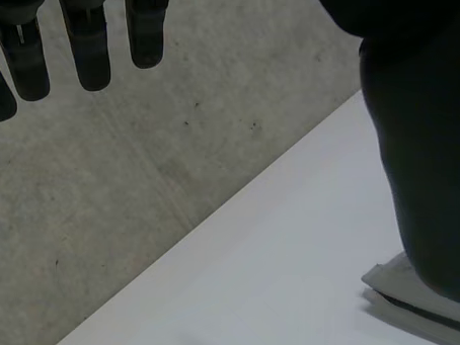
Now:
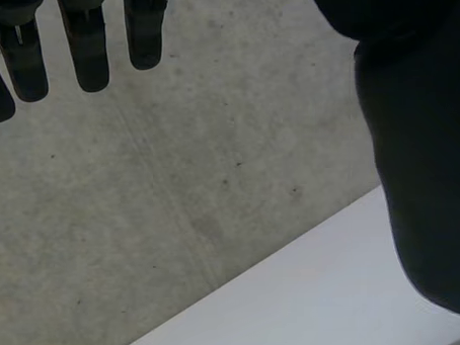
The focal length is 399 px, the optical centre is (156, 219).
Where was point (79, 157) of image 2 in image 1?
[34, 114]
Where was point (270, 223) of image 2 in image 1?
[234, 159]
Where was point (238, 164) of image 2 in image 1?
[196, 104]
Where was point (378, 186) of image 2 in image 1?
[333, 112]
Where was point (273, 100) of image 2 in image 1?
[222, 36]
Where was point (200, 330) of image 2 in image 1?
[181, 269]
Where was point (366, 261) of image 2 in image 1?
[330, 177]
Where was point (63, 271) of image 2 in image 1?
[36, 233]
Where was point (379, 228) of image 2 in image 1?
[339, 147]
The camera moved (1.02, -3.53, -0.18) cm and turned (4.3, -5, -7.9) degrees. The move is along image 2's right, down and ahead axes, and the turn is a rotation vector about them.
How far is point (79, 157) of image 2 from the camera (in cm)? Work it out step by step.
Same point in image 1: (34, 114)
Lens distortion: small
With the camera's turn undone = (34, 114) rotated by (-4.3, 5, 7.9) degrees = (86, 134)
Shift in y = 134 - 157 = -23 px
Pixels from centre = 134 - 219 = -85 px
Depth = (focal length * move down - pixels from centre * move ahead) / shift = (399 * (-3.53) - (-85) * (-0.18)) / (-23) = (-1408.47 - 15.3) / (-23) = -1423.77 / (-23) = 61.9 cm
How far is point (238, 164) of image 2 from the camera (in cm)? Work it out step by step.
Same point in image 1: (196, 104)
Lens distortion: small
With the camera's turn undone = (196, 104) rotated by (-4.3, 5, 7.9) degrees = (244, 143)
Shift in y = 143 - 164 = -21 px
Pixels from centre = 143 - 219 = -76 px
Depth = (focal length * move down - pixels from centre * move ahead) / shift = (399 * (-3.53) - (-76) * (-0.18)) / (-21) = (-1408.47 - 13.68) / (-21) = -1422.15 / (-21) = 67.7 cm
